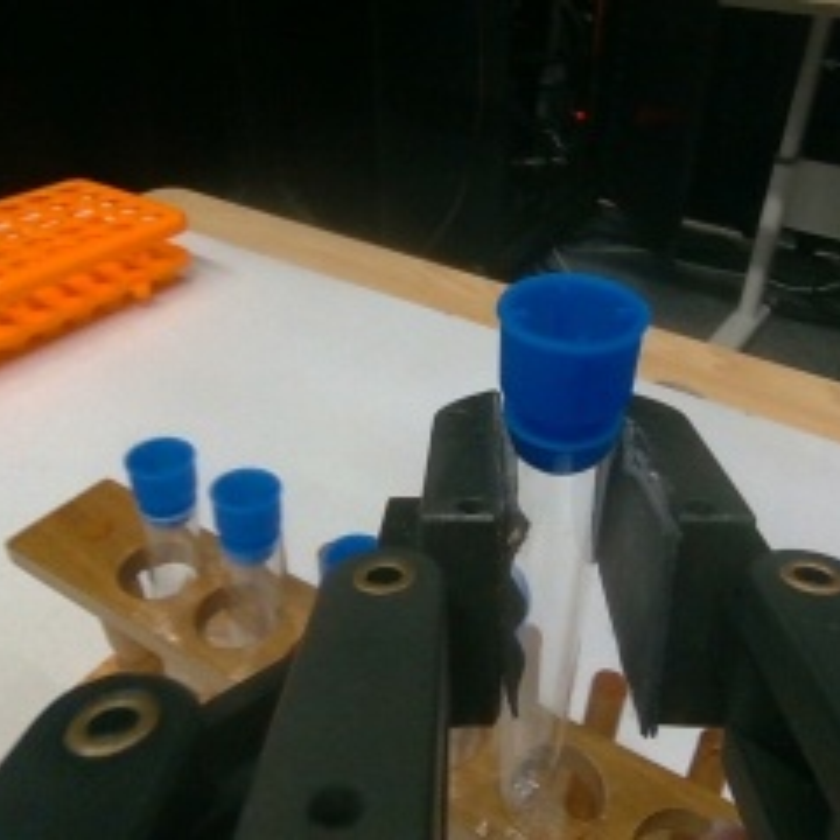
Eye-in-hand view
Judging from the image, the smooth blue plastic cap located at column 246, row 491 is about 2 cm long.
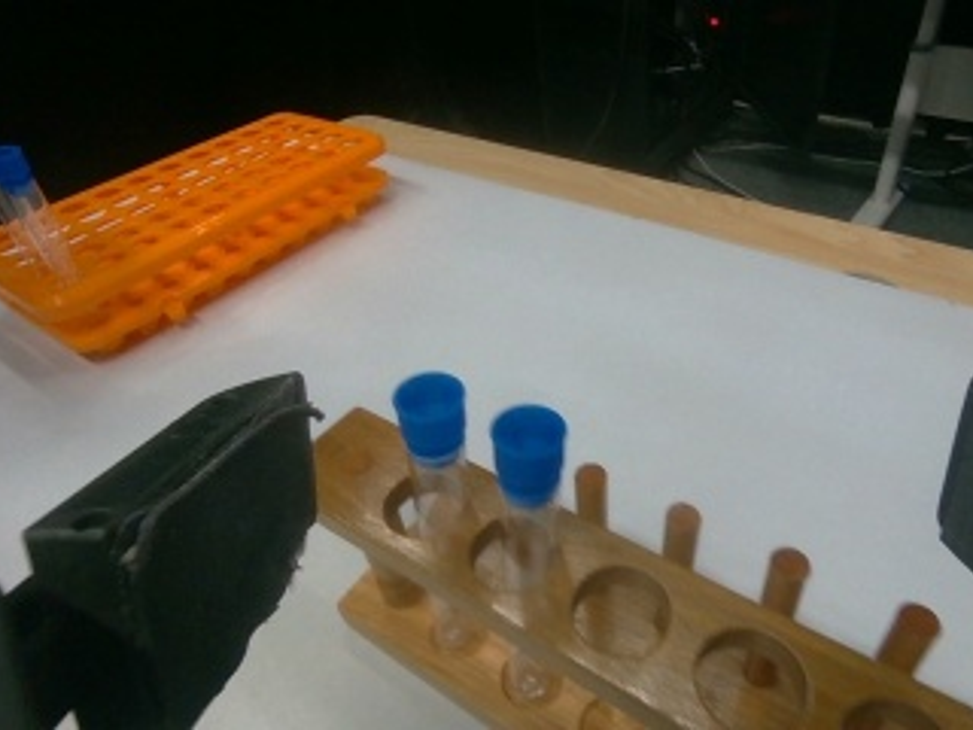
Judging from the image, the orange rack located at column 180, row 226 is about 23 cm long.
